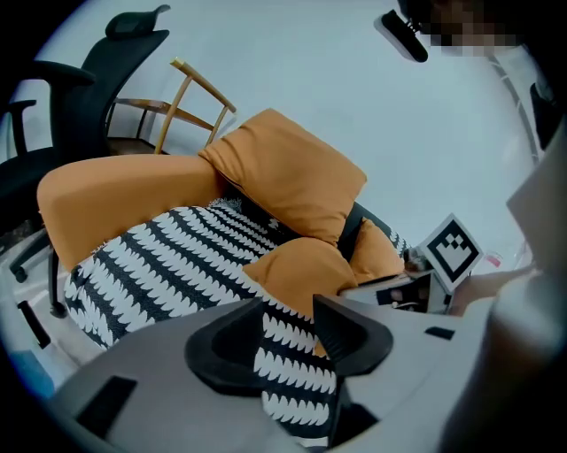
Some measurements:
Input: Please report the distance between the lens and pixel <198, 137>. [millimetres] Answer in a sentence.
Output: It's roughly 568 millimetres from the lens.
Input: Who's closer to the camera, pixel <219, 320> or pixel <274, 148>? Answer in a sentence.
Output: Pixel <219, 320> is nearer.
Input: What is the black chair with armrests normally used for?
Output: Sitting at a desk
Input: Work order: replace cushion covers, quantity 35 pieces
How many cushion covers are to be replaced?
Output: The work order lists 35 pieces.
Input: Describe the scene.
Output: A tilted wide-angle view shows an orange sofa with orange cushions and a black-and-white patterned cover. Behind it are a black office chair and a wooden chair against a pale wall. Dark gripper jaws are in the foreground, and a card with a black-and-white square marker is on the right.
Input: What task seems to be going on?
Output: A gripper seems to be reaching toward the sofa, perhaps to handle the cushions or the cover.
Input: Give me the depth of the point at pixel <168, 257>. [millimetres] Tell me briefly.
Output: Approximately 205 millimetres.
